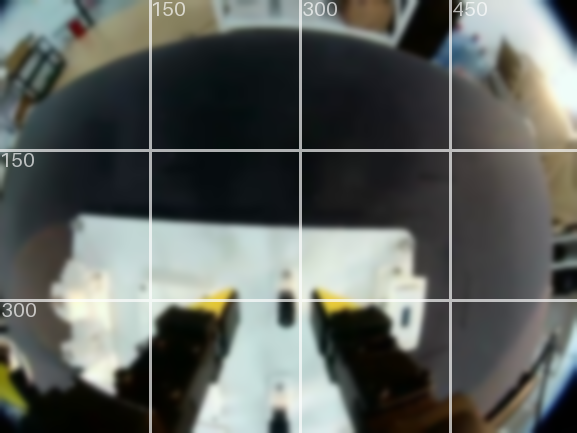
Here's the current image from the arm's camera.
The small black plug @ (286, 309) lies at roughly 10.1 cm from the camera.
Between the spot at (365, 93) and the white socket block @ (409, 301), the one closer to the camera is the white socket block @ (409, 301).
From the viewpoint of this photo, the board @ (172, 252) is 13.1 cm away.
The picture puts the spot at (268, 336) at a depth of 12.5 cm.
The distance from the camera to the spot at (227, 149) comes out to 15.0 cm.
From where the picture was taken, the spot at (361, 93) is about 16.4 cm away.
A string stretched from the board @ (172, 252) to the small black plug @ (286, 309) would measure 8.6 cm.
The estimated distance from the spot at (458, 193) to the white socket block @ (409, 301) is 11.6 cm.
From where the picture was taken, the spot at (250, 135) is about 15.2 cm away.
